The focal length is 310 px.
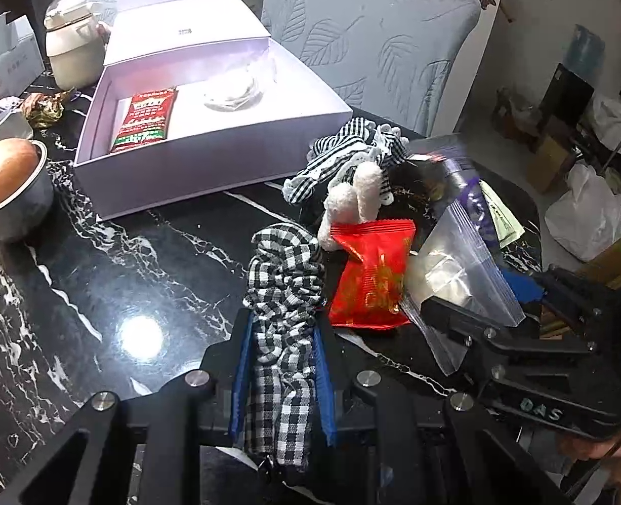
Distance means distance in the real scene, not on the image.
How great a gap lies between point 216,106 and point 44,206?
20.8 cm

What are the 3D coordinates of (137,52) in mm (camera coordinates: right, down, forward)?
(-210, -249, 283)

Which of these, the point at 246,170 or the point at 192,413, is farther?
the point at 246,170

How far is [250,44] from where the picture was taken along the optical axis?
1.092 feet

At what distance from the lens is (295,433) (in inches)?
3.61

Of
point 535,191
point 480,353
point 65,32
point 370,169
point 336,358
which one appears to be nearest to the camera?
point 336,358

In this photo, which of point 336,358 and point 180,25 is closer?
point 336,358

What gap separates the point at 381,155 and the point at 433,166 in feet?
0.164

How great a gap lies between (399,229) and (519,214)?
201 mm

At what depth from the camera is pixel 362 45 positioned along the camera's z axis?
49.0 cm

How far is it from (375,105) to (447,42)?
19.3 cm

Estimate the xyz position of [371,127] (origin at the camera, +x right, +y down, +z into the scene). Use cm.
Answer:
(4.9, -9.7, 22.6)

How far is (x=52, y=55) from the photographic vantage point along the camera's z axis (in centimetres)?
26.8

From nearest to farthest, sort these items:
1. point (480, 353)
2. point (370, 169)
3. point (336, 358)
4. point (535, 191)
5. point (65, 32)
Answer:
point (336, 358), point (480, 353), point (370, 169), point (65, 32), point (535, 191)

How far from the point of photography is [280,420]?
0.094 meters

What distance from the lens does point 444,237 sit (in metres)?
0.186

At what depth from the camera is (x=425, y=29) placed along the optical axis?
1.416 ft

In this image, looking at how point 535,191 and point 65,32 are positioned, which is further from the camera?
point 535,191

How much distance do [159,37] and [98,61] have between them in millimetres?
128

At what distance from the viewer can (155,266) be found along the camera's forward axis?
195 millimetres

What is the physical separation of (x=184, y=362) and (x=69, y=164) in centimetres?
25.0

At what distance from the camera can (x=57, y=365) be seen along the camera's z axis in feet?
0.461

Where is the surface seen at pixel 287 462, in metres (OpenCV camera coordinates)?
(-0.006, 0.068, 0.084)
